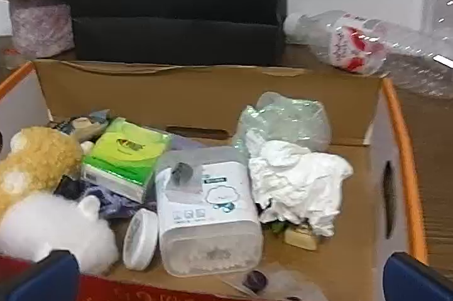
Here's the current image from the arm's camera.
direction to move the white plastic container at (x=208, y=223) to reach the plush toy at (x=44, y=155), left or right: left
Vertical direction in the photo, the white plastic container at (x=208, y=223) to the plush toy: up.
